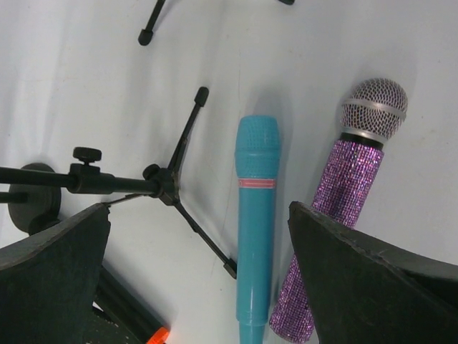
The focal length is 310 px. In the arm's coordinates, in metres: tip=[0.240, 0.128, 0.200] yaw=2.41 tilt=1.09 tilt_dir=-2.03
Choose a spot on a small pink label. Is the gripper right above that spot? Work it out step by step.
Small pink label: at (250, 183)
Spot straight below the gripper: (283, 213)
Offset right in the image ≈ -0.022 m
Offset up in the image ≈ 0.027 m
Image right, in the arm's axes = (cos(yaw), sin(yaw)) = (cos(2.41), sin(2.41)) = (-0.744, 0.668)
Image up, in the arm's axes = (-sin(yaw), cos(yaw)) = (-0.668, -0.744)
Move = offset right × image right + offset up × image up = -0.022 × (-0.744, 0.668) + 0.027 × (-0.668, -0.744) = (-0.002, -0.035) m
Goal = tip + move = (0.240, 0.128) + (-0.002, -0.035) = (0.238, 0.093) m
Length of the move = √((-0.002)² + (-0.035)²) = 0.035 m
Lined up (within 0.02 m)? 0.035 ≥ 0.02, so no
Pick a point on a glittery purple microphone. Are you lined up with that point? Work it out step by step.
Glittery purple microphone: at (374, 107)
Spot straight below the gripper: (283, 213)
Offset right in the image ≈ 0.084 m
Offset up in the image ≈ 0.083 m
Image right, in the arm's axes = (cos(yaw), sin(yaw)) = (cos(2.41), sin(2.41)) = (-0.744, 0.668)
Image up, in the arm's axes = (-sin(yaw), cos(yaw)) = (-0.668, -0.744)
Move = offset right × image right + offset up × image up = 0.084 × (-0.744, 0.668) + 0.083 × (-0.668, -0.744) = (-0.118, -0.006) m
Goal = tip + move = (0.240, 0.128) + (-0.118, -0.006) = (0.122, 0.122) m
Length of the move = √((-0.118)² + (-0.006)²) = 0.118 m
Lined up (within 0.02 m)? 0.118 ≥ 0.02, so no
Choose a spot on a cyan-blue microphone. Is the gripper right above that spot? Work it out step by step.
Cyan-blue microphone: at (258, 146)
Spot straight below the gripper: (283, 213)
Offset right in the image ≈ -0.012 m
Offset up in the image ≈ 0.061 m
Image right, in the arm's axes = (cos(yaw), sin(yaw)) = (cos(2.41), sin(2.41)) = (-0.744, 0.668)
Image up, in the arm's axes = (-sin(yaw), cos(yaw)) = (-0.668, -0.744)
Move = offset right × image right + offset up × image up = -0.012 × (-0.744, 0.668) + 0.061 × (-0.668, -0.744) = (-0.032, -0.053) m
Goal = tip + move = (0.240, 0.128) + (-0.032, -0.053) = (0.208, 0.075) m
Length of the move = √((-0.032)² + (-0.053)²) = 0.062 m
Lined up (within 0.02 m)? 0.062 ≥ 0.02, so no
